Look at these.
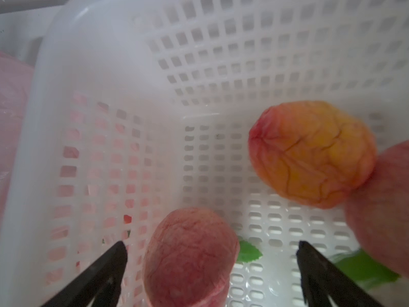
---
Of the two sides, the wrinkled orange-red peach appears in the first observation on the right.
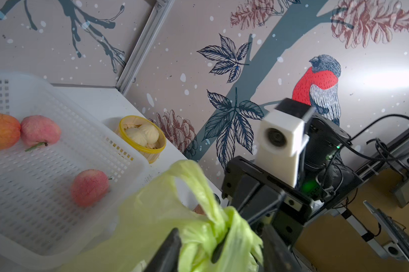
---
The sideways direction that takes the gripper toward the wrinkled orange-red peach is left.
